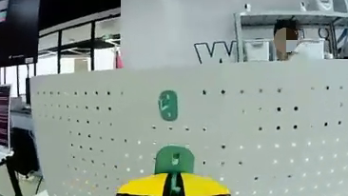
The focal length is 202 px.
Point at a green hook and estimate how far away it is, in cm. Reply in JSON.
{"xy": [167, 105], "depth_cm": 28.7}
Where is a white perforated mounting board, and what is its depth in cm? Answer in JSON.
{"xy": [273, 150], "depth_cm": 24.2}
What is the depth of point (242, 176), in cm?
25.5
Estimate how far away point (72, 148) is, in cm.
34.8
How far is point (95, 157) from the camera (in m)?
0.33
